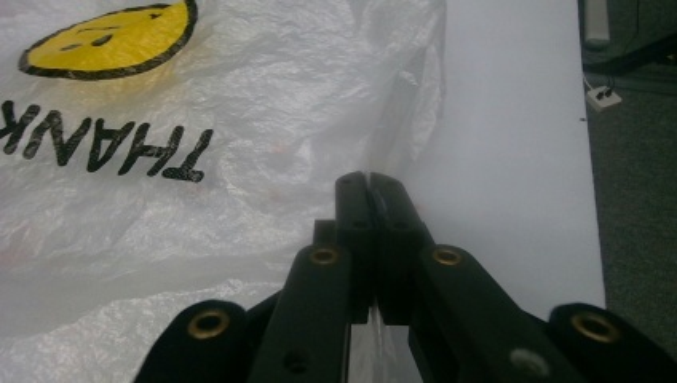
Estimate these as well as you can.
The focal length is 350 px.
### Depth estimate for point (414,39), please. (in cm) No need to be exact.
roughly 17 cm

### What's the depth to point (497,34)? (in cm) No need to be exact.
roughly 18 cm

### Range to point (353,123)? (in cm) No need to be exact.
roughly 15 cm

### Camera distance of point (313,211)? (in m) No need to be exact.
roughly 0.13 m

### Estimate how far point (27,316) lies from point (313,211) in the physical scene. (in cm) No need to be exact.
roughly 9 cm

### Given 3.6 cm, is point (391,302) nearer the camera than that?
no

